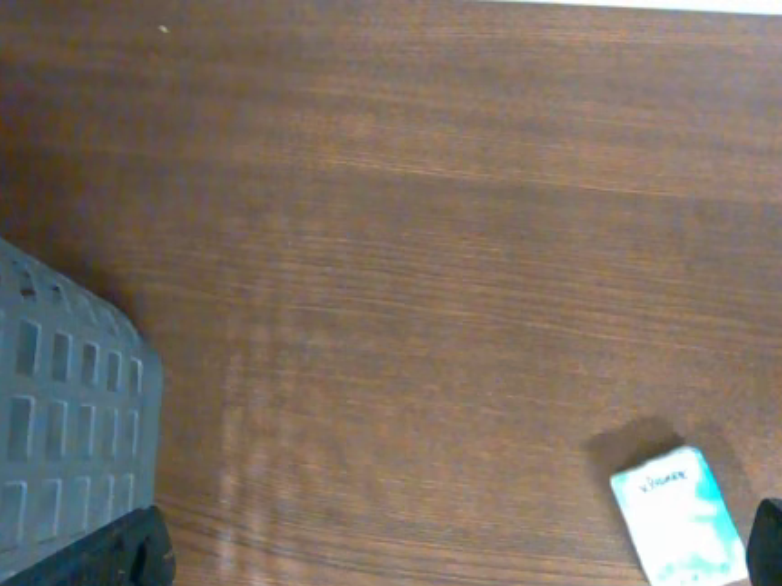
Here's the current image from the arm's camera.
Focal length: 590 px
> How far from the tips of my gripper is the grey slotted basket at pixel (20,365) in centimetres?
25.6
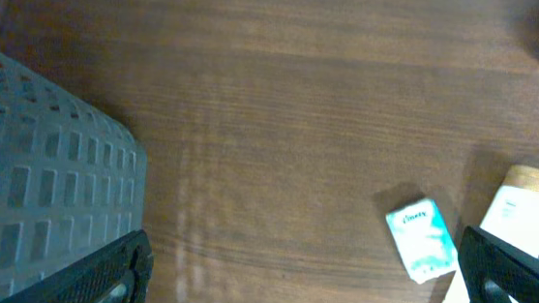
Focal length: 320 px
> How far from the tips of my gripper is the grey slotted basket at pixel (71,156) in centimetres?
25.6
